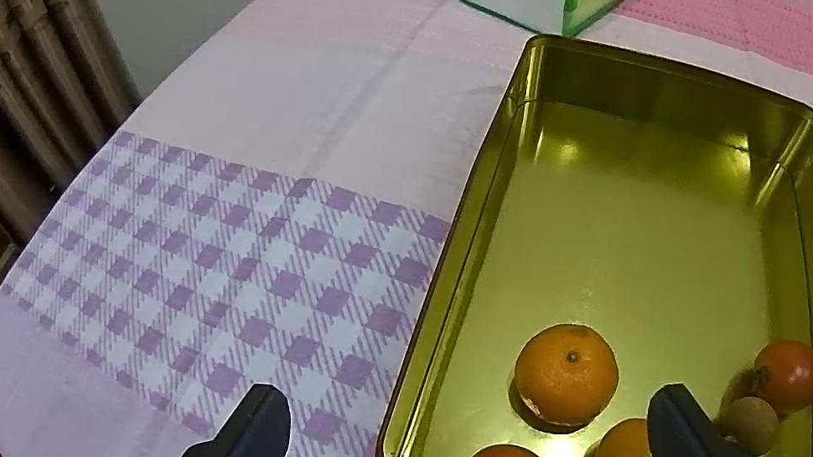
### To get the orange @ <567, 378> out of the picture by the shortest sideways route, do I slide it left or right?
[A] left
[B] right
[B]

### To centre the orange @ <567, 378> in a zoomed-in view, which direction should the image itself be dragged, right or left?
[A] right
[B] left
[B]

